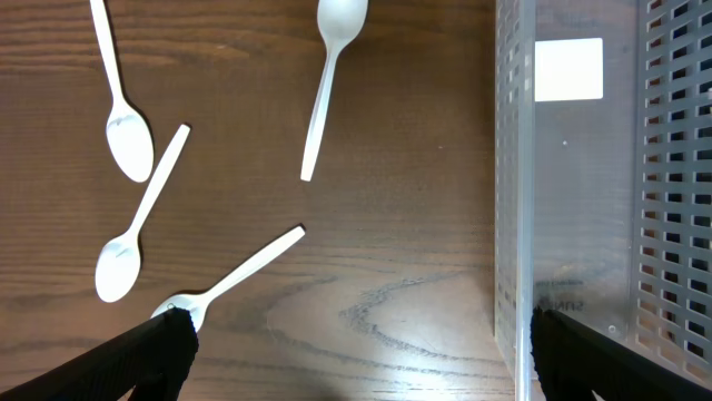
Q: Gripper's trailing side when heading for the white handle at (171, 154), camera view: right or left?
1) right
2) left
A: 1) right
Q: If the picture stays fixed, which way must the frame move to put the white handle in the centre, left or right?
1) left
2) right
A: 1) left
